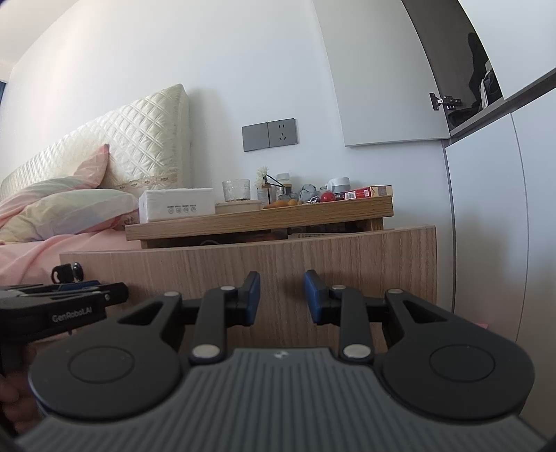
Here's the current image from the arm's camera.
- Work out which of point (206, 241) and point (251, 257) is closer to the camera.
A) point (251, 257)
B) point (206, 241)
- A)
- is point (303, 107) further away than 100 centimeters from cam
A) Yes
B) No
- B)
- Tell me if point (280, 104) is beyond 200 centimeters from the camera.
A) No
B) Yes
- A)
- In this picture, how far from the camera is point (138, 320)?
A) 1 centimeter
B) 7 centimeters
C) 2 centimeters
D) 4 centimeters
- B)
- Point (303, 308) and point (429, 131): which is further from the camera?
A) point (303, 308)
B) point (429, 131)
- B)
